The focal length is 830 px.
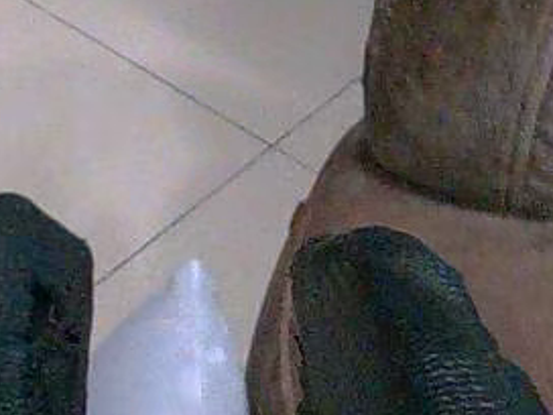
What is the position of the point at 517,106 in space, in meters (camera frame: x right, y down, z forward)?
(0.105, -0.045, 0.385)

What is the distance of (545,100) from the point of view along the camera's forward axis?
1.255 feet

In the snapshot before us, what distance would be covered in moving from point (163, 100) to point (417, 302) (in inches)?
38.08

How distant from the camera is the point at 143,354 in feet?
1.25

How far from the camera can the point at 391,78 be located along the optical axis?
15.90 inches

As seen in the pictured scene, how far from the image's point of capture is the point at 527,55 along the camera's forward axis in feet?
1.21

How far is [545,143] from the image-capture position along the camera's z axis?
40.3cm

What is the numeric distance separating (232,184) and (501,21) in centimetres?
60.4

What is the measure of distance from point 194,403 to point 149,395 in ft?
0.07

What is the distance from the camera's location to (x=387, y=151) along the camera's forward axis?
1.462 ft

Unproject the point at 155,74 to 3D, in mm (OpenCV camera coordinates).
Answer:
(-157, -173, 1059)

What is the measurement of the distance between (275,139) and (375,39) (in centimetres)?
60.0

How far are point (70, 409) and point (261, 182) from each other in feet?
2.92

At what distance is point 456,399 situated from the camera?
0.225ft

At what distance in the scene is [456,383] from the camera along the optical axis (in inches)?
2.76

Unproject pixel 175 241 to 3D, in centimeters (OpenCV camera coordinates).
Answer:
(-10.8, 3.6, 87.6)

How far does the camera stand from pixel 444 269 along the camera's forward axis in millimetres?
87
